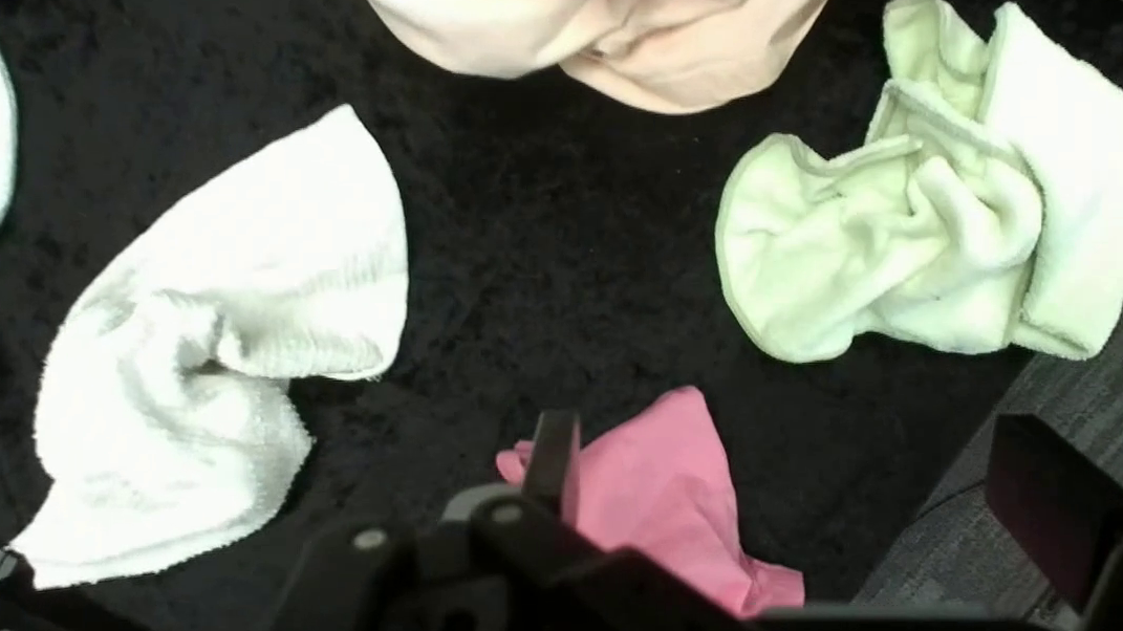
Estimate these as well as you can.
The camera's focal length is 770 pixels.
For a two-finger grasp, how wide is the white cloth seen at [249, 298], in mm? 146 mm
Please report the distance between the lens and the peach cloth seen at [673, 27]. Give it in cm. 37.7 cm
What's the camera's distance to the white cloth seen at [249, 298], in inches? 16.1 in
